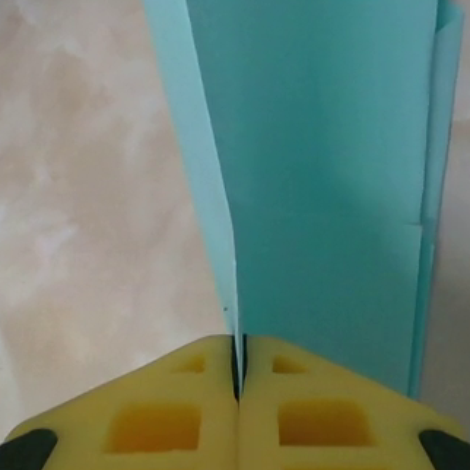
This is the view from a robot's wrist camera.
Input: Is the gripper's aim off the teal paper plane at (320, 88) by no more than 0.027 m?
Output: no
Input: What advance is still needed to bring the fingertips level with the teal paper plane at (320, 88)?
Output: About 0.040 m along the axis.
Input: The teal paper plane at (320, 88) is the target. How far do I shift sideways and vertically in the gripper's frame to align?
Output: You'd move 0.016 m to the right and 0.034 m up.
